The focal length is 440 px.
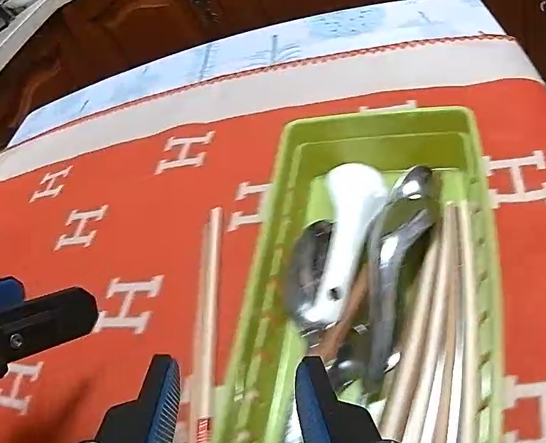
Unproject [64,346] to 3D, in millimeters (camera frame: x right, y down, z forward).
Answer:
(-153, 90, 286)

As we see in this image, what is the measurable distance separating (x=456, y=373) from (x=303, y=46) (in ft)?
1.19

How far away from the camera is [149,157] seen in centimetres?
39.2

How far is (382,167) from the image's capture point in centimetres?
28.5

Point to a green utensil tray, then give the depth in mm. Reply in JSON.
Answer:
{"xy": [281, 175], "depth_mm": 255}

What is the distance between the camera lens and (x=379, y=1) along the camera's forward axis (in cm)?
79.9

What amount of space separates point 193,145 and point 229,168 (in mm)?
57

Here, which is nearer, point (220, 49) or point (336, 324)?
point (336, 324)

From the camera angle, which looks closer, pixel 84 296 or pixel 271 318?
pixel 84 296

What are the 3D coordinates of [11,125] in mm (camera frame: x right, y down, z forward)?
(-499, -200, 723)

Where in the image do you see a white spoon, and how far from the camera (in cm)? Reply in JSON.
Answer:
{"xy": [348, 218], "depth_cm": 23.7}

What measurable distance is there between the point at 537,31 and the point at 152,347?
3.202 ft

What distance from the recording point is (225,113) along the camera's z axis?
1.301 feet

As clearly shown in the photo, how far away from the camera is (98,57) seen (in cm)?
95.0

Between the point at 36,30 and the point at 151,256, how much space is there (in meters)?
0.77

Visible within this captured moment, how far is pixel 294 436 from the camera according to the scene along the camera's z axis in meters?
0.20

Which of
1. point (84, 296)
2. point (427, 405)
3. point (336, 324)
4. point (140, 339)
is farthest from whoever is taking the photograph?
point (140, 339)

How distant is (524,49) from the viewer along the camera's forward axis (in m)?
0.81

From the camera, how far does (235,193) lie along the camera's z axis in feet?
1.06
